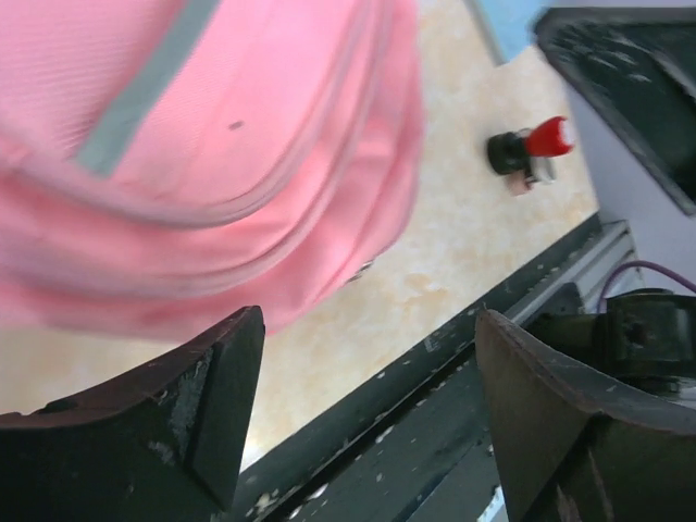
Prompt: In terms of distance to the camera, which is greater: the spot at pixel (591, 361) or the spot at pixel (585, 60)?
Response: The spot at pixel (591, 361) sits farther back.

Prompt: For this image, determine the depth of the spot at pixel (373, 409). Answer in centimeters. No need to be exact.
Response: Close to 33 centimetres.

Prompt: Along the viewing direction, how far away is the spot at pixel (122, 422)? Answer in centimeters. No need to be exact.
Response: Roughly 7 centimetres.

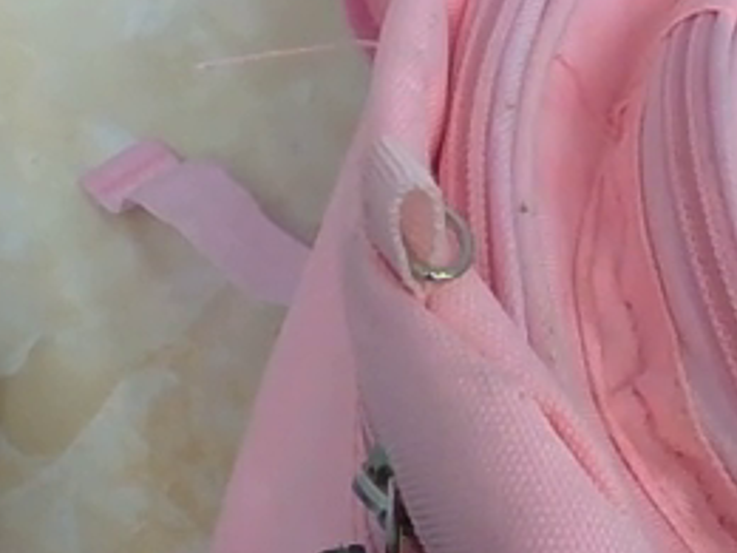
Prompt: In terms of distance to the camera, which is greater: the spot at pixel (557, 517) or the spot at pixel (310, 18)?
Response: The spot at pixel (310, 18) sits farther back.

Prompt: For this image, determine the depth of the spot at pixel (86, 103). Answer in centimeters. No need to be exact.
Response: Close to 36 centimetres.

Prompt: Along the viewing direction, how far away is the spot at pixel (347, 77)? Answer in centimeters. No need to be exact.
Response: Roughly 39 centimetres.

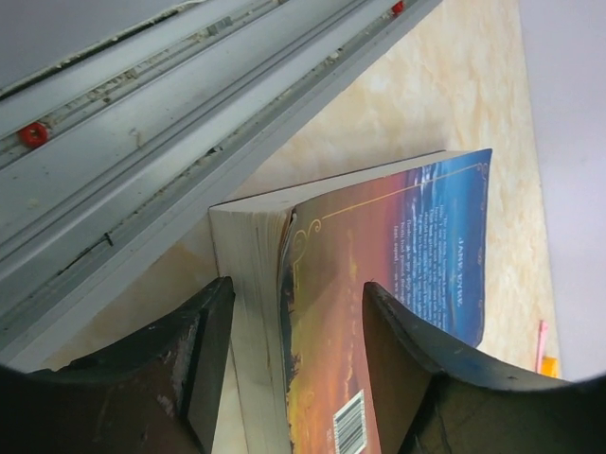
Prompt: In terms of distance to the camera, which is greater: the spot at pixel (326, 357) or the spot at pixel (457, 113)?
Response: The spot at pixel (457, 113) sits farther back.

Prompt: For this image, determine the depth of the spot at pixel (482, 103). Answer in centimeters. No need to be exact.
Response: Close to 35 centimetres.

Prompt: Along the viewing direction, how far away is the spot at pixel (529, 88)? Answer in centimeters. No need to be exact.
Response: Roughly 46 centimetres.

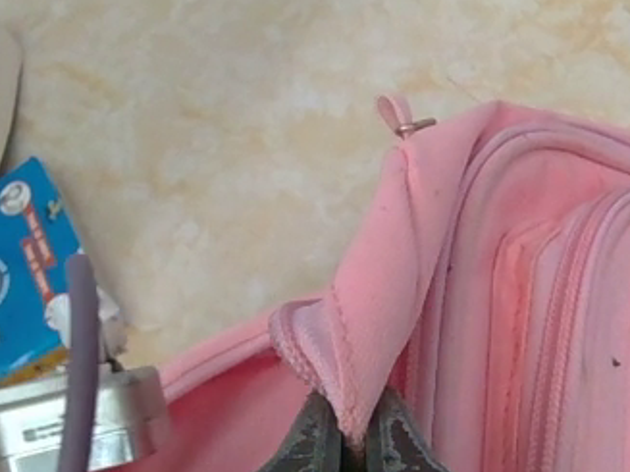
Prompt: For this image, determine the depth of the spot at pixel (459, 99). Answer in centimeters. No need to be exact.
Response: Close to 55 centimetres.

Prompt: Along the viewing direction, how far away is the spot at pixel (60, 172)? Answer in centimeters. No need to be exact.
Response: Roughly 58 centimetres.

